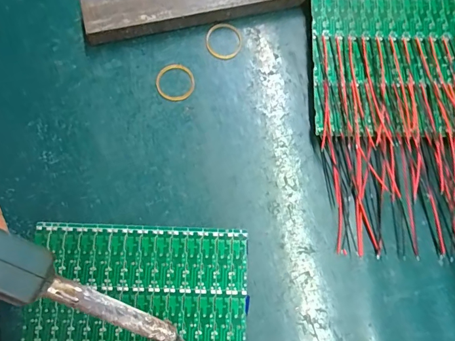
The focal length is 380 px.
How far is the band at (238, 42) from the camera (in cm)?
31.7
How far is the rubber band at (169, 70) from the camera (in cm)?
30.7
